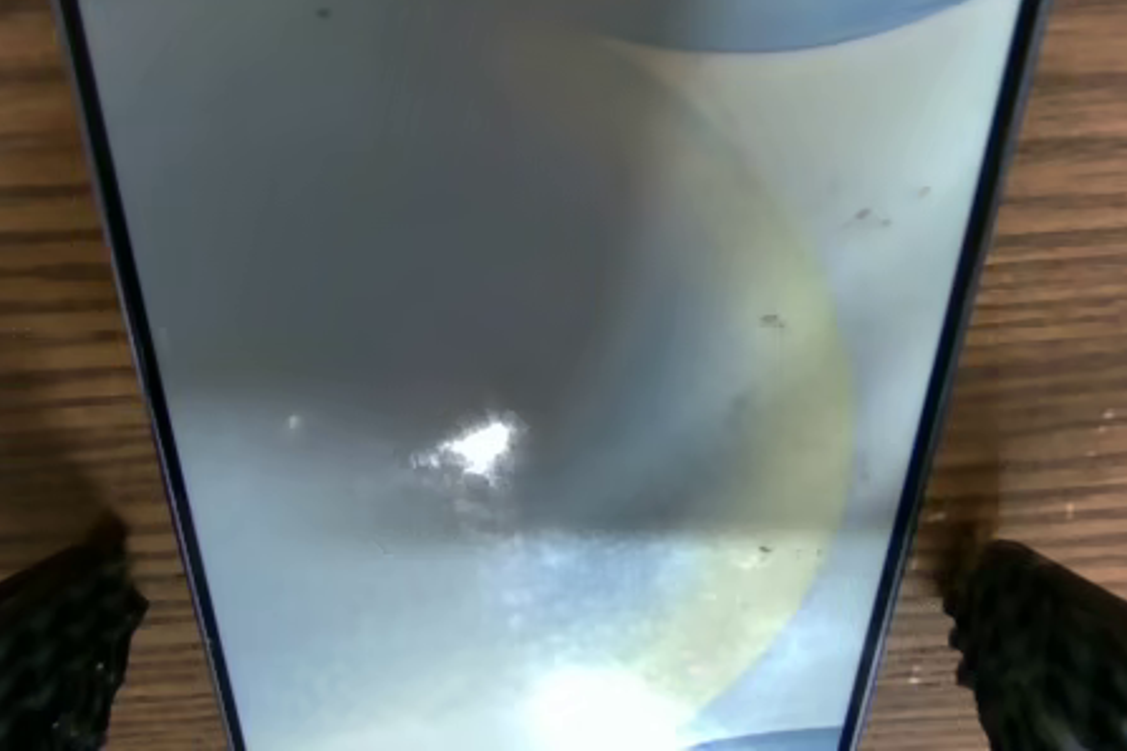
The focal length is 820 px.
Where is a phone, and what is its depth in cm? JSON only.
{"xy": [550, 107], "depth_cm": 7.2}
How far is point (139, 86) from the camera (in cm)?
7.1
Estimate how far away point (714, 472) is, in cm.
9.0
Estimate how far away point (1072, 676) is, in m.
0.077
